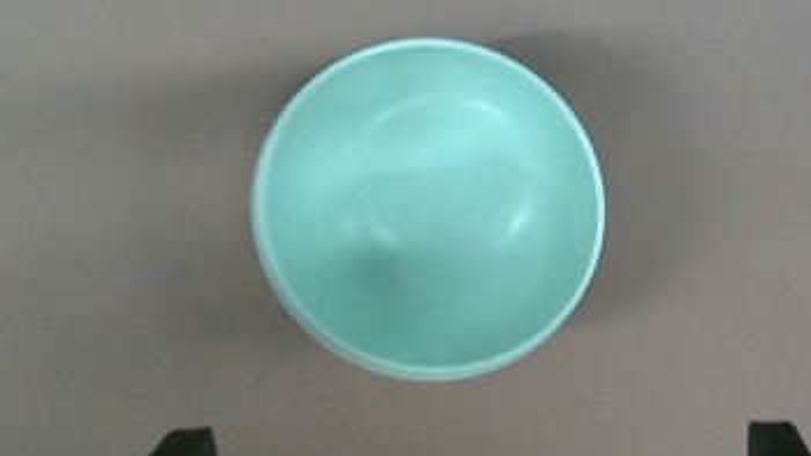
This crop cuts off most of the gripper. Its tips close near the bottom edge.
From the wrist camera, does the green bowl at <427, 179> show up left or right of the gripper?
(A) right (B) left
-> (B) left
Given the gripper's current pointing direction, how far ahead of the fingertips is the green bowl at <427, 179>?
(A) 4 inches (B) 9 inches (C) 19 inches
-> (B) 9 inches
